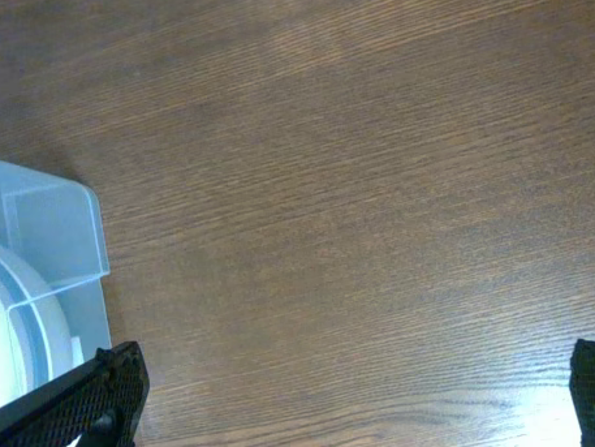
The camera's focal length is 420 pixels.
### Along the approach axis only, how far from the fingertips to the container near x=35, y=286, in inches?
6.4 inches

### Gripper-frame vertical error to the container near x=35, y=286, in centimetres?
down by 9.3 centimetres

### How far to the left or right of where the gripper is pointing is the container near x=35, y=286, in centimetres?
left by 21.4 centimetres

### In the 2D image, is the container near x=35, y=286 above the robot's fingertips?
yes

